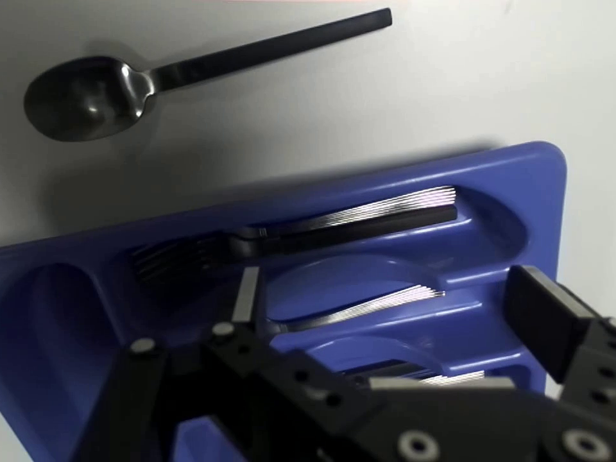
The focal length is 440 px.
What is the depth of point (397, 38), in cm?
23.9
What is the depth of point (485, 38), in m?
0.243
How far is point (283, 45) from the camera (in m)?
0.231
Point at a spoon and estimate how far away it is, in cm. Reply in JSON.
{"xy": [86, 97], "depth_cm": 22.2}
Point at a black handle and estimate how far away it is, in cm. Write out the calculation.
Location: (226, 61)
Edges: (158, 80), (391, 19)
Size in pixels = sqrt((391 - 158)^2 + (80 - 19)^2) = 241 px
Physical size: about 12.7 cm
Depth = focal length * physical size / size in pixels = 440 * 12.7 / 241 = 23.2 cm
